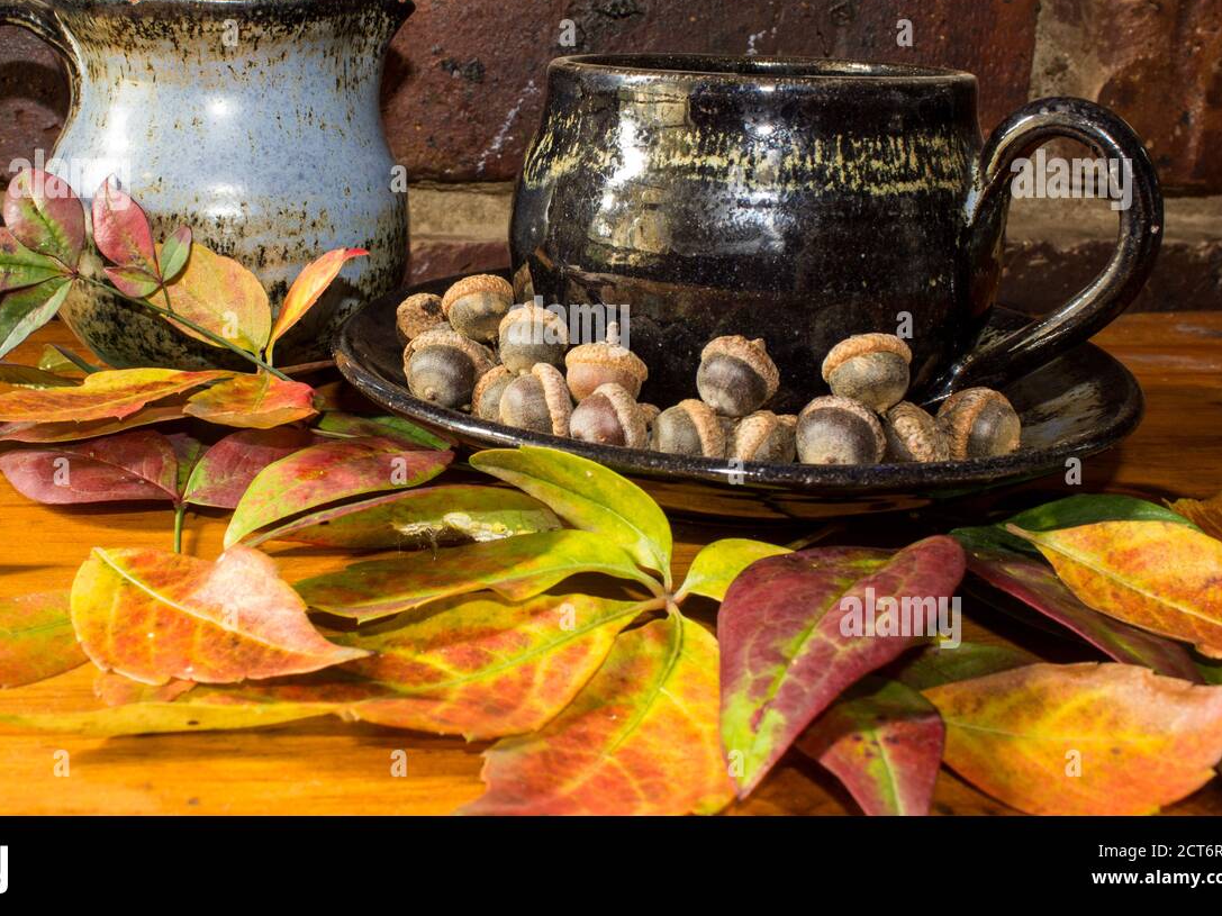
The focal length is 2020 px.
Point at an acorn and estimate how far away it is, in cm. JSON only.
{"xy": [445, 366], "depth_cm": 40.4}
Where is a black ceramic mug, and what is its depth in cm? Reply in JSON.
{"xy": [804, 214], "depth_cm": 39.2}
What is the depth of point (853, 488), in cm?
34.7
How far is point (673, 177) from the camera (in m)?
0.397
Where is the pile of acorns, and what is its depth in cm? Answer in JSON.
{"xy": [690, 424], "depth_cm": 38.4}
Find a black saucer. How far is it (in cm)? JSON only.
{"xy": [762, 489], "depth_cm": 34.8}
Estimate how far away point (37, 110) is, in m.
0.569
